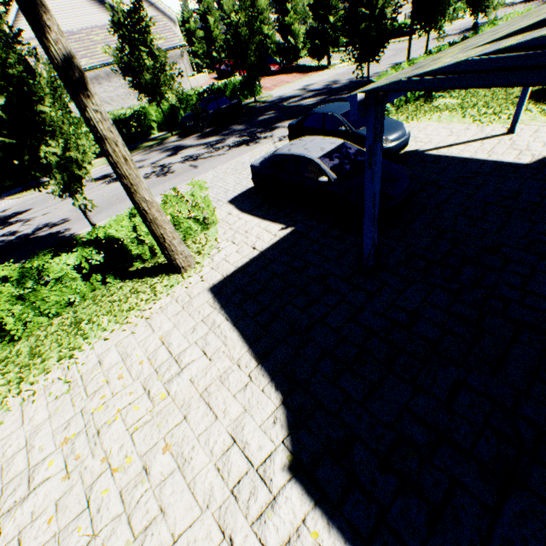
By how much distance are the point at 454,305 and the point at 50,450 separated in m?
7.07

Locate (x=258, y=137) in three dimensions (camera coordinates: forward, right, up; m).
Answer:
(15.27, -0.79, 7.57)

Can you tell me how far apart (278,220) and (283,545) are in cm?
691

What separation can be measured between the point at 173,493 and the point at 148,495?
36 centimetres

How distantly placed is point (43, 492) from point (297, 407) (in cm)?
379

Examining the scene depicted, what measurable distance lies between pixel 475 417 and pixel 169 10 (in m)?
50.6

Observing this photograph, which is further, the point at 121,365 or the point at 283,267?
the point at 283,267

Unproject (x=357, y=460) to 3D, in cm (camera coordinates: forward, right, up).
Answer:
(343, 107, -235)

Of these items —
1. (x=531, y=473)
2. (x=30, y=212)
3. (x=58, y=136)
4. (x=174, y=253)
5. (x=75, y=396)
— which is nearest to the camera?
(x=531, y=473)

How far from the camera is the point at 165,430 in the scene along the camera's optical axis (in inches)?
165

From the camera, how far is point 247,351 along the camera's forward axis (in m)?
4.94

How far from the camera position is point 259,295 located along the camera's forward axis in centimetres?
596

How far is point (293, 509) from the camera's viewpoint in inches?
126

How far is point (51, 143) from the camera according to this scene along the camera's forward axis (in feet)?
24.8

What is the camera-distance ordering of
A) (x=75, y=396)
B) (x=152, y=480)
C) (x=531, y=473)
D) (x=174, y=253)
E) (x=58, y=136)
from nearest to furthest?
1. (x=531, y=473)
2. (x=152, y=480)
3. (x=75, y=396)
4. (x=174, y=253)
5. (x=58, y=136)

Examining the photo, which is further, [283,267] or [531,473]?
[283,267]

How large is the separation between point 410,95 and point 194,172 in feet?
37.9

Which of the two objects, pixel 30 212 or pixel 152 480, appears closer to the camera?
pixel 152 480

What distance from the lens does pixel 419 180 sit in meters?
8.31

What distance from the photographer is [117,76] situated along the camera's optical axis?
21.3 meters

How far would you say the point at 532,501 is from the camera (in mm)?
2869

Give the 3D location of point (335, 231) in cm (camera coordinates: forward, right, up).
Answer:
(718, 165, 109)

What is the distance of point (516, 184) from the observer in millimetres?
7156
